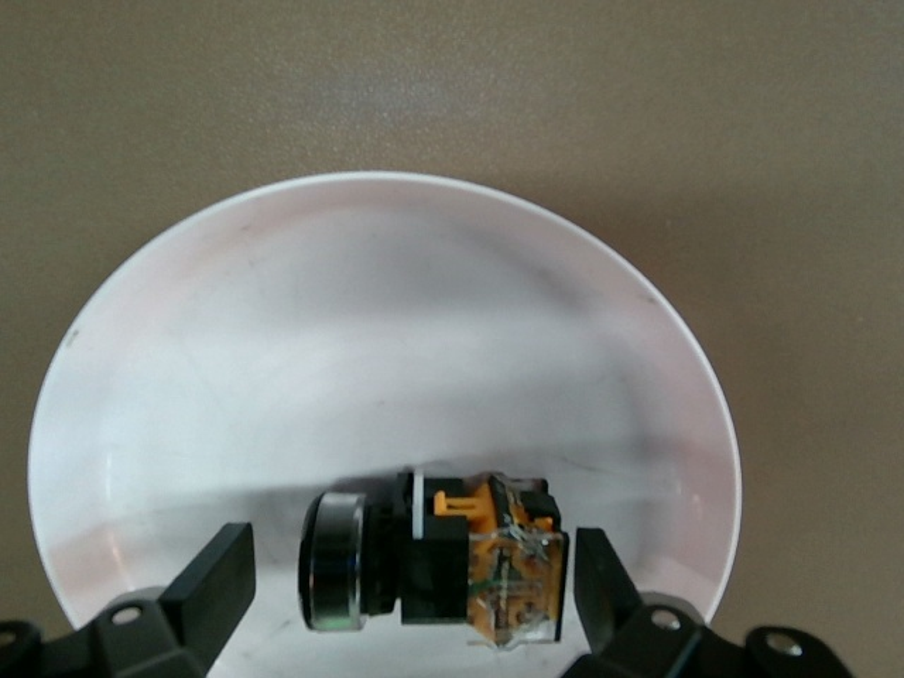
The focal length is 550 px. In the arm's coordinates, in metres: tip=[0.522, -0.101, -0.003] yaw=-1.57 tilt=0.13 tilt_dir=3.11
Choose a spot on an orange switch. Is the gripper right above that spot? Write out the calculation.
Orange switch: pixel (430, 554)
Where the gripper would land: (419, 540)
Offset right in the image: about 0.005 m
Offset up in the image: about 0.015 m, ignoring height (the point only appears below the landing spot because of the viewpoint)
Image right, in the arm's axes = (cos(yaw), sin(yaw)) = (cos(-1.57), sin(-1.57)) = (0.001, -1.000)
Image up, in the arm's axes = (-sin(yaw), cos(yaw)) = (1.000, 0.001)
Move = offset right * image right + offset up * image up = 0.005 * (0.001, -1.000) + 0.015 * (1.000, 0.001) = (0.015, -0.005) m
Goal = tip + move = (0.522, -0.101) + (0.015, -0.005) = (0.537, -0.106) m
Length of the move = sqrt(0.015^2 + (-0.005)^2) = 0.016 m
Lined up (within 0.02 m)? 0.016 < 0.02, so yes
